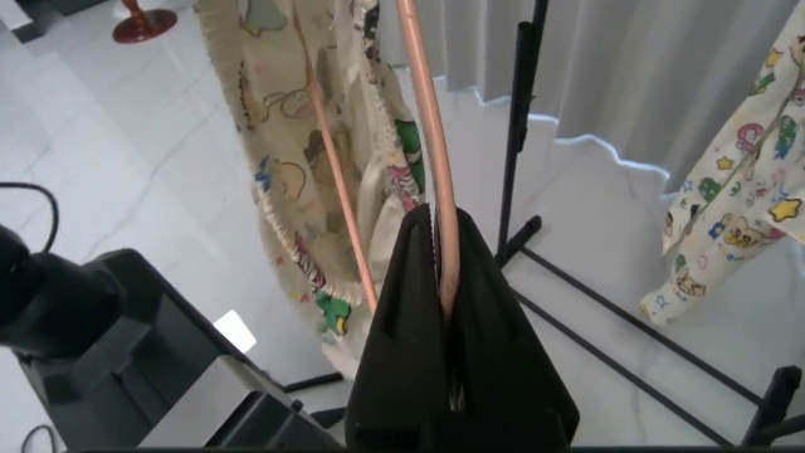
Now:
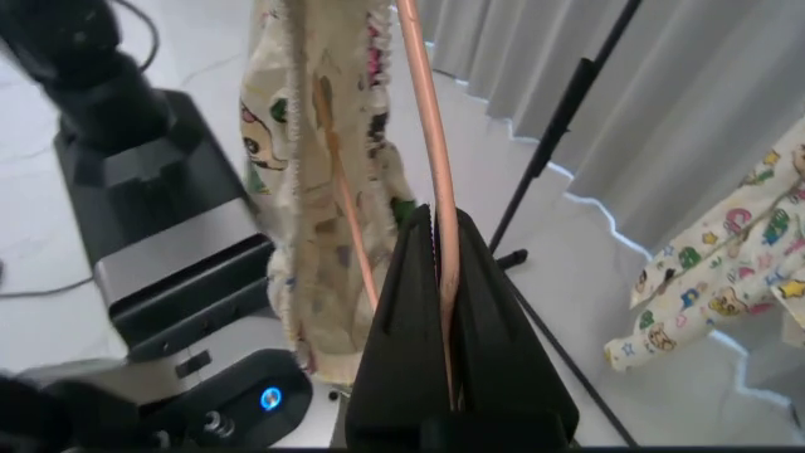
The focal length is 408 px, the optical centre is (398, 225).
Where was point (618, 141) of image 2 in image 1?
[589, 71]
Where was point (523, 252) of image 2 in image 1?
[536, 219]
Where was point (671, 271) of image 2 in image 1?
[695, 207]
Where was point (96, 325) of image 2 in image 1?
out of view
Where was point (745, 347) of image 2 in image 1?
hidden
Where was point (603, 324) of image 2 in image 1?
[641, 260]
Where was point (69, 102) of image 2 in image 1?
[10, 336]
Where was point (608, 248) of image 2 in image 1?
[618, 179]
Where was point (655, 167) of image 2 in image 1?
[637, 84]
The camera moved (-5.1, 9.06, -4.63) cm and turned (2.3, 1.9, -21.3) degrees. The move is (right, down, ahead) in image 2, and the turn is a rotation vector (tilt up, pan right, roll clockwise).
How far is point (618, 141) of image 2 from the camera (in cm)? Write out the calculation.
Same point in image 1: (589, 71)
Lens distortion: small
Corrected for the turn = (589, 71) rotated by (-2.3, -1.9, 21.3) degrees = (610, 166)
Shift in y = 166 - 141 = 25 px
Pixels from centre = 166 - 225 = -59 px
Depth = (focal length * move down - pixels from centre * move ahead) / shift = (408 * 9.06 - (-59) * (-4.63)) / 25 = (3696.48 - 273.17) / 25 = 3423.31 / 25 = 136.9 cm
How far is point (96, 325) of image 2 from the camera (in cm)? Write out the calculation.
Same point in image 1: out of view, so can't triangulate
Estimated depth: about 98.5 cm
